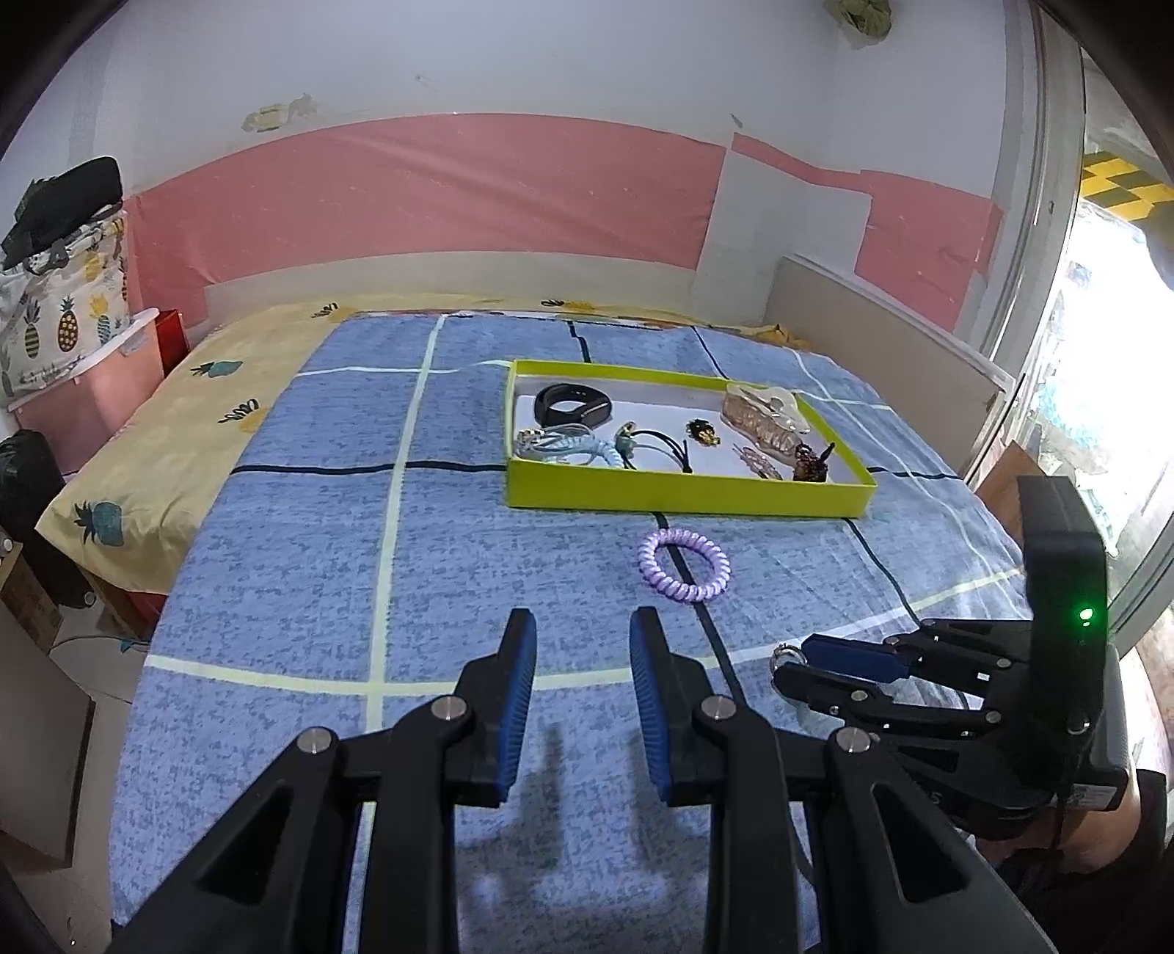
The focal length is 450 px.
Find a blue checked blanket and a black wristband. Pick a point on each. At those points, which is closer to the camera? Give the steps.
Blue checked blanket: at (360, 555), depth ≈ 22.3 cm
Black wristband: at (593, 409), depth ≈ 33.7 cm
Comparison: 22.3 < 33.7
Answer: blue checked blanket
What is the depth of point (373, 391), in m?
0.354
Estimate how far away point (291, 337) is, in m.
1.029
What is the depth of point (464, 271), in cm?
125.6
